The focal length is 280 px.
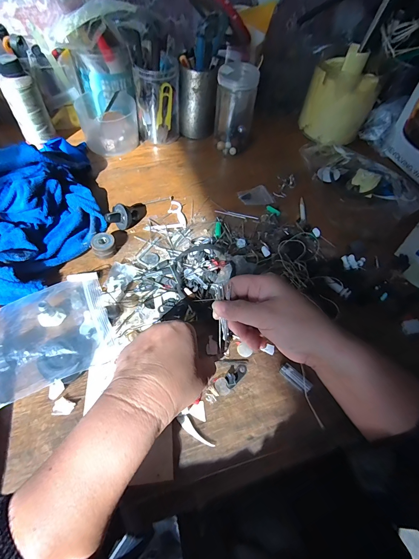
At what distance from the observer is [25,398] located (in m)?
0.274

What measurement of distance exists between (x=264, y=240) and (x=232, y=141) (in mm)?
226

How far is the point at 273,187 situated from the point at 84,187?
0.970ft

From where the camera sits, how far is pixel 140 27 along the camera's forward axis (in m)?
0.403

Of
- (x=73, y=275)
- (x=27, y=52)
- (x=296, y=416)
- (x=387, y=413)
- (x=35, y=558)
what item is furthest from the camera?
(x=27, y=52)

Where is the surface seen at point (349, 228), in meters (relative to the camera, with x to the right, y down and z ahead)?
(0.206, -0.075, 0.416)

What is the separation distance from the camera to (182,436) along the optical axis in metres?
0.260

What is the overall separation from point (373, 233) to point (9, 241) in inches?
18.87

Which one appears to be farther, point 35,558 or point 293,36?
point 293,36

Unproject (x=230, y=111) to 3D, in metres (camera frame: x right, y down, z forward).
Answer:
(0.035, -0.279, 0.471)

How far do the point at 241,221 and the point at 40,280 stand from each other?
0.908 ft

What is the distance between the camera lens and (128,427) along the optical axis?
0.572 ft

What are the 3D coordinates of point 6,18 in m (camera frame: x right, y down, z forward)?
(-0.330, -0.422, 0.459)

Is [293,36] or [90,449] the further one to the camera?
[293,36]

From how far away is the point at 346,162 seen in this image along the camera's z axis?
1.620 feet

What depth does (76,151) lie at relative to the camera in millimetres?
466

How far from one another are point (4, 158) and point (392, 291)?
0.528 m

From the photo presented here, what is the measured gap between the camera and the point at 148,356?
0.712ft

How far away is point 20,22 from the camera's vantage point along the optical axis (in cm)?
46.9

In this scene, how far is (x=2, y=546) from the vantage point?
0.451 feet

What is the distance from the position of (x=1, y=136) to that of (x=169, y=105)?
33.8 centimetres

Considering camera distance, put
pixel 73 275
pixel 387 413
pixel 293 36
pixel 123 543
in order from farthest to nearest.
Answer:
pixel 293 36 > pixel 73 275 > pixel 387 413 > pixel 123 543

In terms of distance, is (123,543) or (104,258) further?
(104,258)
